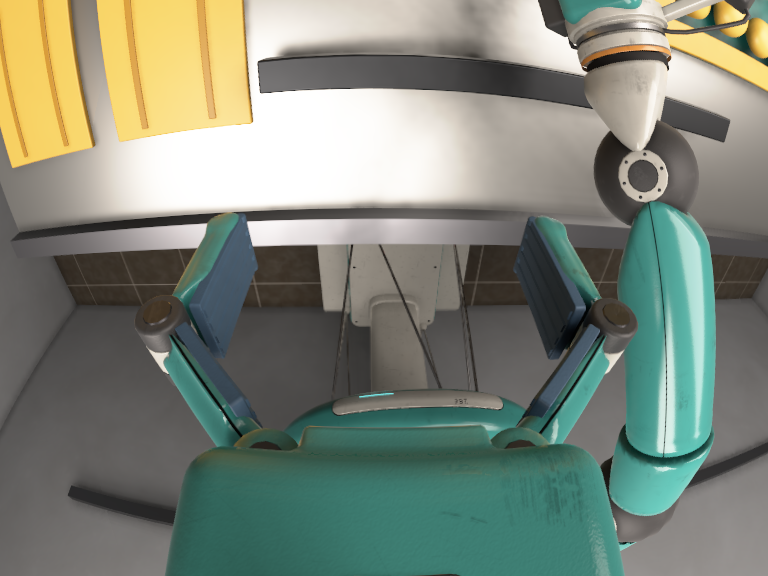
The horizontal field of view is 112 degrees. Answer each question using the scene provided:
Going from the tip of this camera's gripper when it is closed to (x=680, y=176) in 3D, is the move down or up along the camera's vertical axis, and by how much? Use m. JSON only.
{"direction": "up", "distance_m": 0.046}

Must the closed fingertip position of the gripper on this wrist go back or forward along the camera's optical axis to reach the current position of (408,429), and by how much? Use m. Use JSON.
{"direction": "back", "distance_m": 0.072}

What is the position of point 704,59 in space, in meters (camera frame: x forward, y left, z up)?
(0.264, -0.340, 0.242)

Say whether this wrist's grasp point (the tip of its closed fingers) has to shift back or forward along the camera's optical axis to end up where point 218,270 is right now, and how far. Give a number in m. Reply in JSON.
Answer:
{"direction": "back", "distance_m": 0.029}

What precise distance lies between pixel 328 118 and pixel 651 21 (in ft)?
0.945

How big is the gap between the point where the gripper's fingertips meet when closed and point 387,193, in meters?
0.280

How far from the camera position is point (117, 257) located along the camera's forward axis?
1419mm

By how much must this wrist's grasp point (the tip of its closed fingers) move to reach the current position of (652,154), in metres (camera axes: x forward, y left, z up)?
(0.037, -0.148, 0.057)

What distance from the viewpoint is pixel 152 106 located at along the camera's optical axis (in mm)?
318

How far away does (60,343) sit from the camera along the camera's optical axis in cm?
136.3

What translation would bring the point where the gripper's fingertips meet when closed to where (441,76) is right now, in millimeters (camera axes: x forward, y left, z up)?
(154, -47, 158)

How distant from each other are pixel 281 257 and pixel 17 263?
1212mm

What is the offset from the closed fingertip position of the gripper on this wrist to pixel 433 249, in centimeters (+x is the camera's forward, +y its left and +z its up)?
(106.3, -15.2, 10.2)

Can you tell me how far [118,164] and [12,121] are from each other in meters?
0.179

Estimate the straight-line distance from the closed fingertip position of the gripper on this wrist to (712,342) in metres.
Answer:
0.223

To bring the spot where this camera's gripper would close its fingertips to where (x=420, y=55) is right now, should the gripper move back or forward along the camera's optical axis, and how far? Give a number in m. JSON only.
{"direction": "forward", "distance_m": 0.145}

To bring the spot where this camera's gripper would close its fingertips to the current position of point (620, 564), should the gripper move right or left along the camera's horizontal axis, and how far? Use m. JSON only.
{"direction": "right", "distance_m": 0.034}

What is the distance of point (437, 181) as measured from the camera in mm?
395

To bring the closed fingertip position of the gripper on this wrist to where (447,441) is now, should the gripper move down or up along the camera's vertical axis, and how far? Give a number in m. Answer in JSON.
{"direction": "down", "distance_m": 0.043}

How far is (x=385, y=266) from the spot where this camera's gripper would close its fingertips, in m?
1.099
